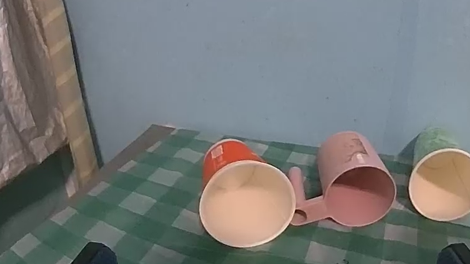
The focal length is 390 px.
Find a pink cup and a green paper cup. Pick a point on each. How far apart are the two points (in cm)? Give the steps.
Pink cup: at (358, 186), depth ~ 42.3 cm
Green paper cup: at (445, 181), depth ~ 44.0 cm
Difference in the image plane ~ 11.7 cm
Depth difference = 44.0 - 42.3 = 1.7 cm
Straight-line distance = sqrt(difference in the image plane**2 + depth difference**2) = sqrt(11.7**2 + 1.7**2) = 11.8 cm
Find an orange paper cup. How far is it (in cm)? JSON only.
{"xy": [247, 198], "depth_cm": 39.1}
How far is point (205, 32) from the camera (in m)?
0.53
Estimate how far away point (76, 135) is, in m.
0.55
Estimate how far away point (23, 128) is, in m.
0.51
